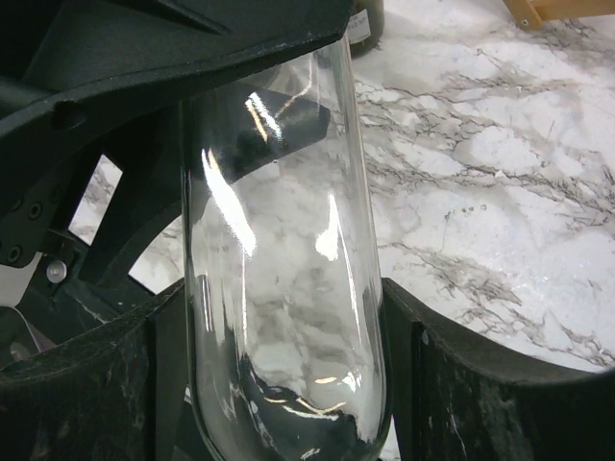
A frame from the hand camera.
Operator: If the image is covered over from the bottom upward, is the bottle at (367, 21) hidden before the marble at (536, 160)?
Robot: no
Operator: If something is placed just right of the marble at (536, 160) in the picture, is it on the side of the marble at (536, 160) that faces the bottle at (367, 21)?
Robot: no
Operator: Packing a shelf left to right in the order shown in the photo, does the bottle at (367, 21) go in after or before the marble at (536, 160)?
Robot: before
